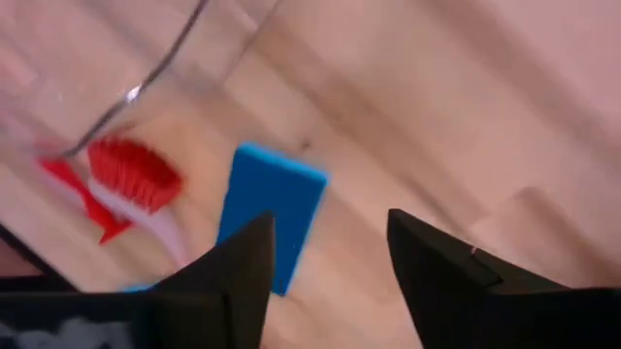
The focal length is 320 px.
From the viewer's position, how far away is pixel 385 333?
0.798 ft

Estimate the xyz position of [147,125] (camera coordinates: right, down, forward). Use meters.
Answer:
(-0.119, -0.036, 0.233)

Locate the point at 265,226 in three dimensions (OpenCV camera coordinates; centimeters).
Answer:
(-1.3, 1.5, 9.4)

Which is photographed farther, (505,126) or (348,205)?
(348,205)

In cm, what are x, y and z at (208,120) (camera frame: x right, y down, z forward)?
(-7.0, -3.7, 21.9)

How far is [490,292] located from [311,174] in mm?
152

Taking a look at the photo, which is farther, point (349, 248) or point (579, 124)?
point (349, 248)

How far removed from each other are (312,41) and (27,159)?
27.7 centimetres

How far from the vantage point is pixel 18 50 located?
0.239m

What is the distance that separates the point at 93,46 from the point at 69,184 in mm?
111

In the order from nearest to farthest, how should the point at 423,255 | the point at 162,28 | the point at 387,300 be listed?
1. the point at 423,255
2. the point at 162,28
3. the point at 387,300

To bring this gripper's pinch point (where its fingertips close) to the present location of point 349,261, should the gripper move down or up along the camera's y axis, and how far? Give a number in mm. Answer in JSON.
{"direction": "down", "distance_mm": 44}

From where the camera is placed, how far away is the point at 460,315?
0.232 feet

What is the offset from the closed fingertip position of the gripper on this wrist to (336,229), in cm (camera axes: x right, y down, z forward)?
(0.8, 2.0, 11.3)

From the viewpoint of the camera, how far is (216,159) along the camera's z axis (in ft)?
0.746

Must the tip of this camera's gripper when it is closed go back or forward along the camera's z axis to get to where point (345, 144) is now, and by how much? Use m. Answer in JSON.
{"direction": "forward", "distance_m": 0.090}

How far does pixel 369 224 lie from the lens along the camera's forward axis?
21.5cm

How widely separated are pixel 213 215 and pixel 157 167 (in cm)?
5.5

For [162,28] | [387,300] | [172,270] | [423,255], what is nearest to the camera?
[423,255]

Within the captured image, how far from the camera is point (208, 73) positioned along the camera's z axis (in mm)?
206

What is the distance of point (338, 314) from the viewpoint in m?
0.249

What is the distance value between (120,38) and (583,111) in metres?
0.281

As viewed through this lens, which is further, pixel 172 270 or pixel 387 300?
pixel 172 270

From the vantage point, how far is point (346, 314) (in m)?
0.247

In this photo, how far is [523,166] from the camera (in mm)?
177

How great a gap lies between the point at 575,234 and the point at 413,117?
0.117 metres

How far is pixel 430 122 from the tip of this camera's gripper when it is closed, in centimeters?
10.6
